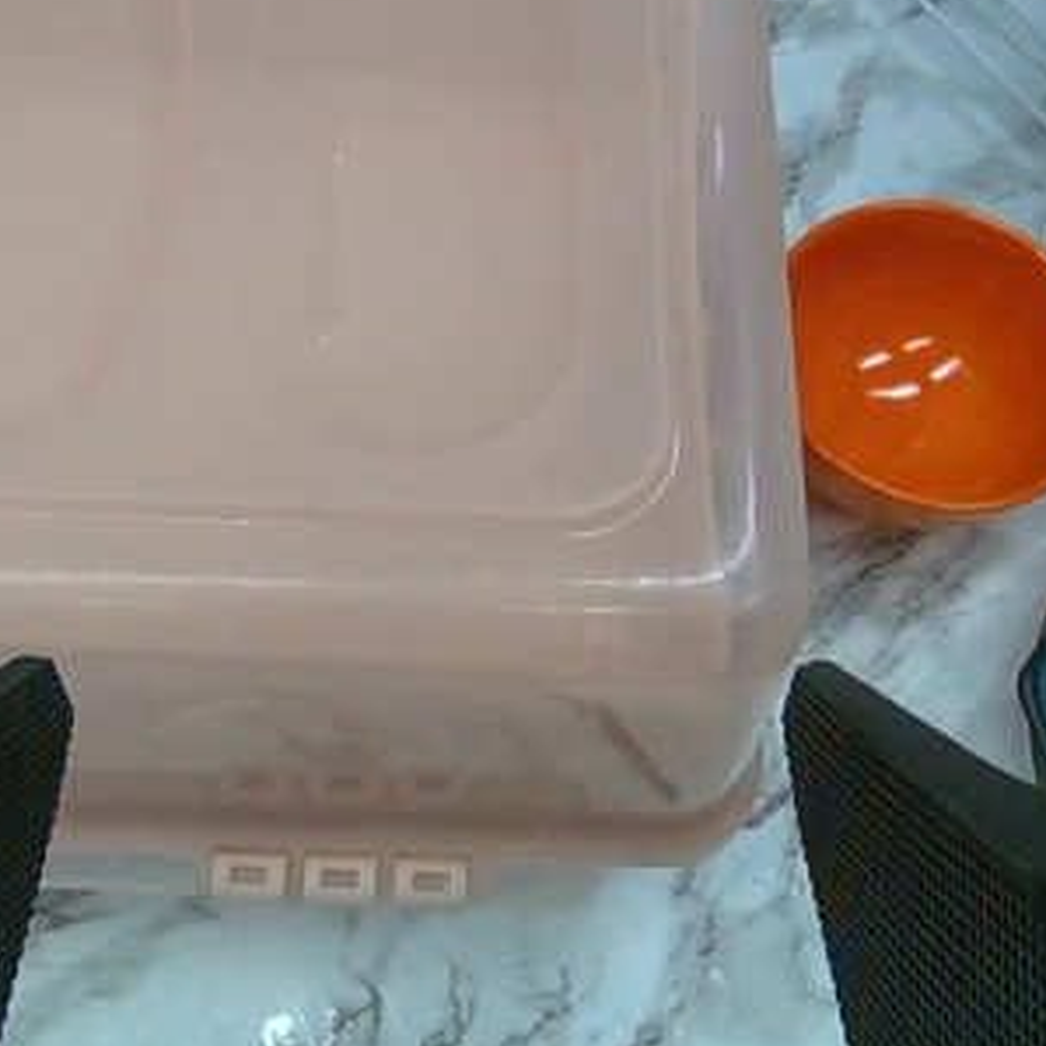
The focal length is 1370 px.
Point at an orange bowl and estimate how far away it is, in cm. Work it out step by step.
Pixel: (949, 348)
Endpoints: (939, 200), (966, 517)
Size in pixels = sqrt((966 - 939)^2 + (517 - 200)^2) = 318 px
Physical size ≈ 10.5 cm
Distance from the camera = focal length * physical size / size in pixels = 1370 * 10.5 / 318 = 45.2 cm
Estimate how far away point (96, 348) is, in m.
0.241
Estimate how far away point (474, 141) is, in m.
0.263
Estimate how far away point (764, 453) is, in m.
0.244
